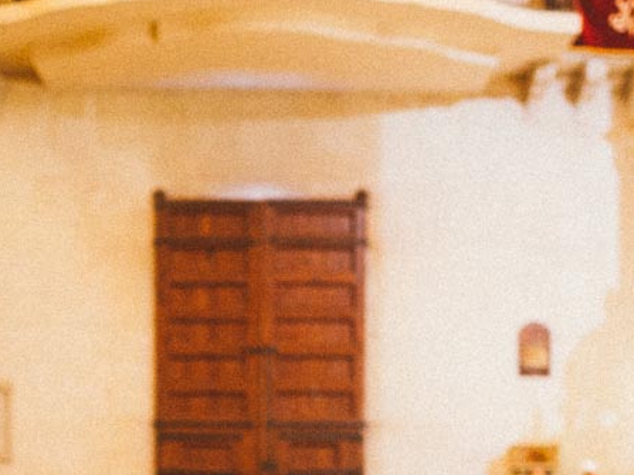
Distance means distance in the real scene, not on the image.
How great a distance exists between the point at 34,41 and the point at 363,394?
497 cm

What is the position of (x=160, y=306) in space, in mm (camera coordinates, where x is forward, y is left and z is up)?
(15586, 1666, -743)

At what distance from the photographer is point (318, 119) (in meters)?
16.1

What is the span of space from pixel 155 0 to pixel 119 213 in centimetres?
293

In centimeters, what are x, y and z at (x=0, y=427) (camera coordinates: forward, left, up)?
(1544, 337, -202)

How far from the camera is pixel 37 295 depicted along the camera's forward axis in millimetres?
15649

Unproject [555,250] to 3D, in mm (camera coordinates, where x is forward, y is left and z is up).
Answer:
(15971, -2578, -145)

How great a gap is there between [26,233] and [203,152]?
2.10 meters

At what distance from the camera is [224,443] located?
15375 millimetres

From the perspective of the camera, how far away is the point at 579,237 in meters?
16.0

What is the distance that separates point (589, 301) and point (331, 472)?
11.0 feet

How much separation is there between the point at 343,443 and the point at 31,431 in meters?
3.33

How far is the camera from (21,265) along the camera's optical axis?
51.4 ft

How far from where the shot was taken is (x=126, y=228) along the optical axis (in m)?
15.8

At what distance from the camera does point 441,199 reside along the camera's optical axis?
16.0 m

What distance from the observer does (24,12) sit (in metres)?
14.2

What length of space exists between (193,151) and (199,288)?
1.51 meters

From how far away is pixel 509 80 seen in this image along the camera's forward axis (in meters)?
16.2
